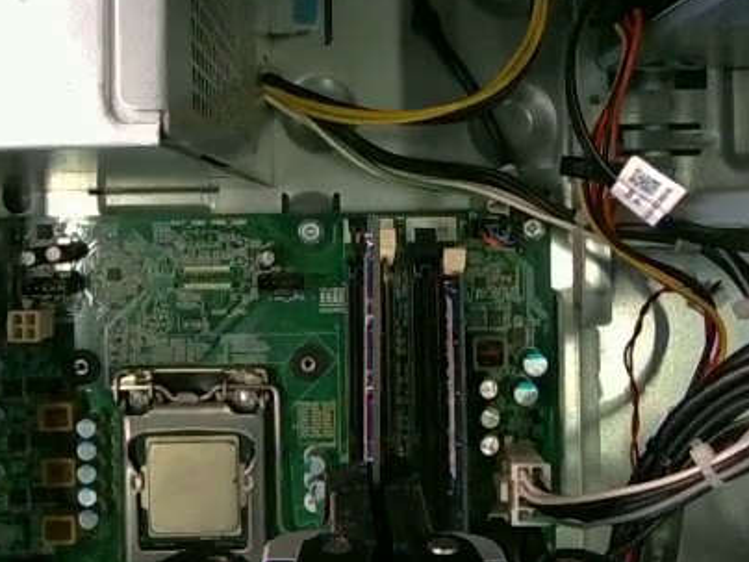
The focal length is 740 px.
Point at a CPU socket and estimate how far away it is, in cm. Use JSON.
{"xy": [199, 425], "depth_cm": 23.5}
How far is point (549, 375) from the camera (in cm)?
24.0
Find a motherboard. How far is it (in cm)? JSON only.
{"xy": [67, 401], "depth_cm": 23.6}
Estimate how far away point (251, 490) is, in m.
0.23
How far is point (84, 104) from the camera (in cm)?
10.1
